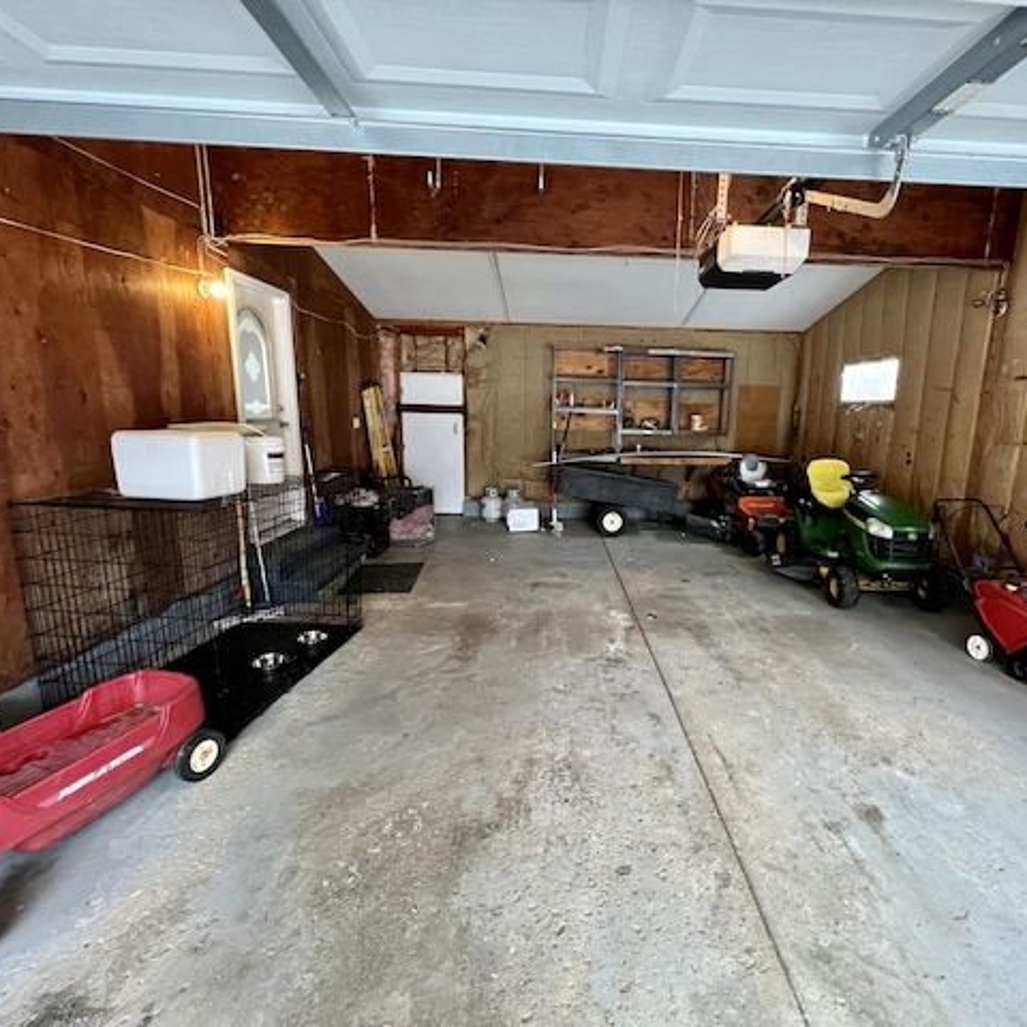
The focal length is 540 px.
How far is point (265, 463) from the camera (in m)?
2.766
